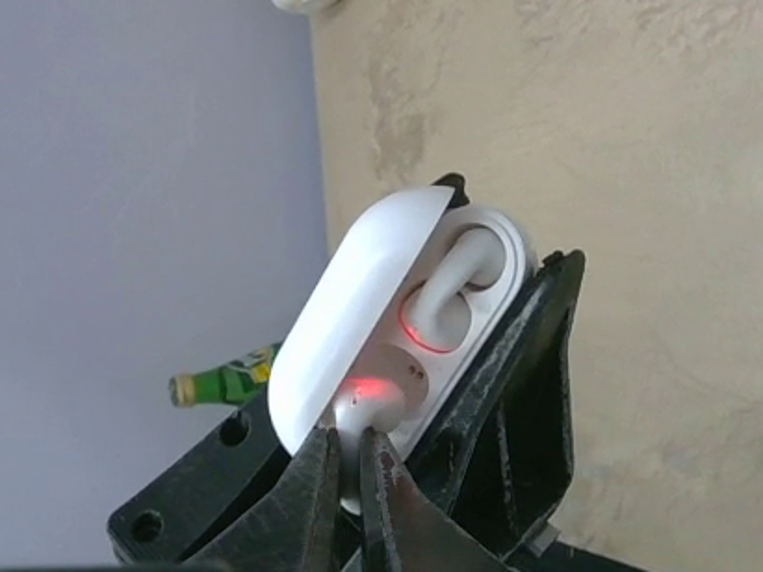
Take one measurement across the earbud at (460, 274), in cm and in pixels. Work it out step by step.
True span ≈ 2.6 cm
Edges: (421, 343), (486, 229)
Span in pixels = √((486 - 421)² + (343 - 229)²) = 131 px
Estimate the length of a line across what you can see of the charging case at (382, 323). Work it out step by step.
True span ≈ 3.5 cm
Edges: (319, 281), (461, 376)
Span in pixels = √((461 - 319)² + (376 - 281)²) = 171 px
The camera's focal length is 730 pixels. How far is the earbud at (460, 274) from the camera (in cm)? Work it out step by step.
Depth = focal length × true span / span in pixels = 730 × 2.6 / 131 = 14.5 cm
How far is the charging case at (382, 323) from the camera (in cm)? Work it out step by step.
Depth = focal length × true span / span in pixels = 730 × 3.5 / 171 = 14.9 cm
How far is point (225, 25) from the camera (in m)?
0.721
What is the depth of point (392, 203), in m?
0.144
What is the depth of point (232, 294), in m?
0.737
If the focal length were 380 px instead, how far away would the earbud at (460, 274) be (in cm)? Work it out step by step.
Depth = focal length × true span / span in pixels = 380 × 2.6 / 131 = 7.5 cm
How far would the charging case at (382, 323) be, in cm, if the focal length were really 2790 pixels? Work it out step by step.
Depth = focal length × true span / span in pixels = 2790 × 3.5 / 171 = 57.1 cm
